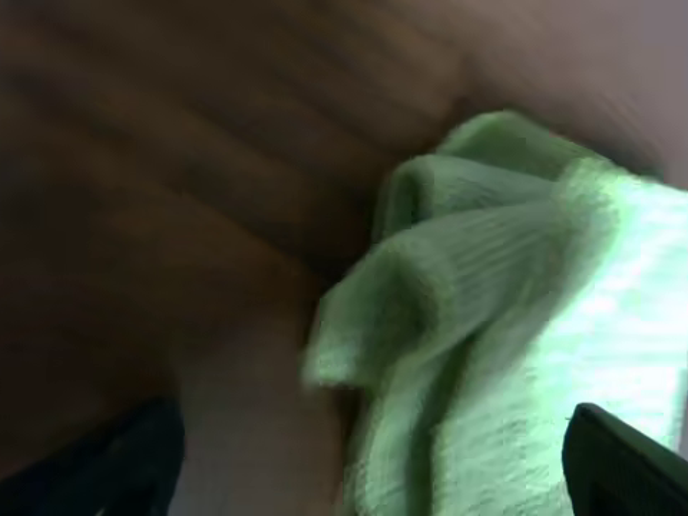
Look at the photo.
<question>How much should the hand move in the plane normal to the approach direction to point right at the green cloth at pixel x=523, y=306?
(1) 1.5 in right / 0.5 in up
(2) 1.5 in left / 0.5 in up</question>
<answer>1</answer>
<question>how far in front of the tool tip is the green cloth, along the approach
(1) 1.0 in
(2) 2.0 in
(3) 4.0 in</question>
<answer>1</answer>
